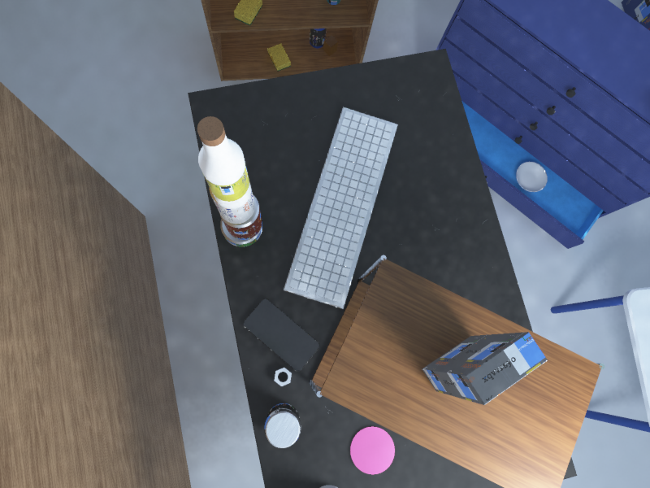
### In terms of distance to the camera, which is greater: point 264,314 or the box located at 484,366?
point 264,314

### quick q: the jar located at 283,425 farther from cam than point 361,138?
no

### What's the depth of the phone located at 281,334 in this frame, in centimetres?
101.0

### Can you tell how far the coaster located at 372,450 is from the camera, in centimetres?
98.1

